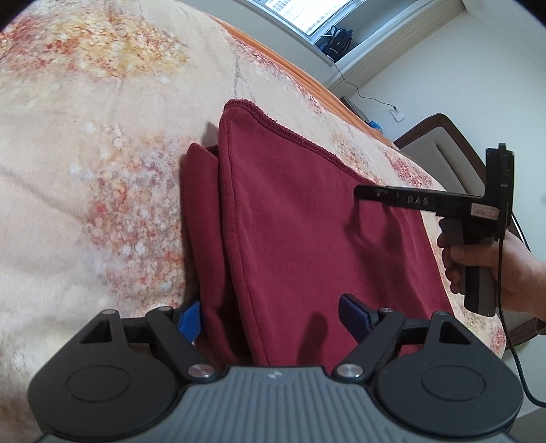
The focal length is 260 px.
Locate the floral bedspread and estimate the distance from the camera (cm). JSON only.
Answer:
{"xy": [85, 170], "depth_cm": 9.3}

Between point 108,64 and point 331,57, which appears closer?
point 108,64

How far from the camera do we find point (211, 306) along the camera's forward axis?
12.0 cm

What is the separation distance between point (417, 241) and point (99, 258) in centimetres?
41.3

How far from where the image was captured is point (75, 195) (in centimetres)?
8.7

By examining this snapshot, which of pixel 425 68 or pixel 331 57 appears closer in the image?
pixel 425 68

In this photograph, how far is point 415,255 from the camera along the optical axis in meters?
0.344

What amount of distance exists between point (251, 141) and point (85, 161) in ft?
0.378

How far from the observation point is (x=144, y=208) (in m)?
0.116

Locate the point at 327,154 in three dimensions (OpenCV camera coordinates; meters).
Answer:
(0.053, -0.084, 0.251)

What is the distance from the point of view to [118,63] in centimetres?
12.2

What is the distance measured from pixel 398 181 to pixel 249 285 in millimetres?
636

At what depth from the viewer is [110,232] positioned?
9.8 cm

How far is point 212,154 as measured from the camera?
15.6 centimetres

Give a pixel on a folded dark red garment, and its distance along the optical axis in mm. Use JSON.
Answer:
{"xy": [307, 232], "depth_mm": 190}

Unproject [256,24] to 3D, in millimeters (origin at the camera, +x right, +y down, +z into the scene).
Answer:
(-167, -1813, 1612)

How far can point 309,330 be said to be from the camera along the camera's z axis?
0.150m

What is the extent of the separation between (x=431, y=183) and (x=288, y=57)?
79.01 inches

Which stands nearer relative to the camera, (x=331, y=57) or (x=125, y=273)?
(x=125, y=273)

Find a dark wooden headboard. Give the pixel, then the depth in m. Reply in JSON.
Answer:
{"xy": [454, 136], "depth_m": 1.492}
